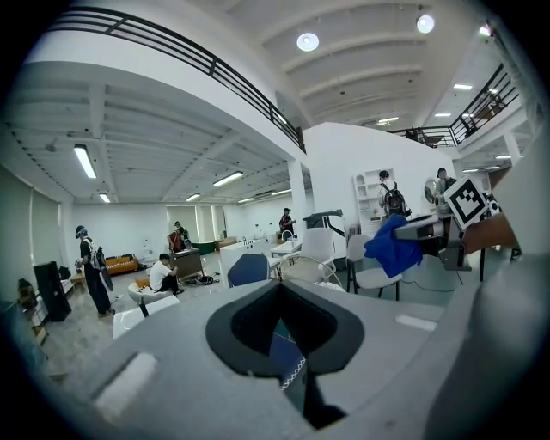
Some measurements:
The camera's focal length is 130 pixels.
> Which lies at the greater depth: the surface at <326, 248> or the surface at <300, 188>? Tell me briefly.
That would be the surface at <300, 188>.
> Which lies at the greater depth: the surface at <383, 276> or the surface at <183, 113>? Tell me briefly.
That would be the surface at <183, 113>.
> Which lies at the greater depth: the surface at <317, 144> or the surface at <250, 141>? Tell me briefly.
That would be the surface at <317, 144>.
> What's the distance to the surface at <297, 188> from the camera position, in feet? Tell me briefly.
Roughly 9.3ft from the viewpoint.
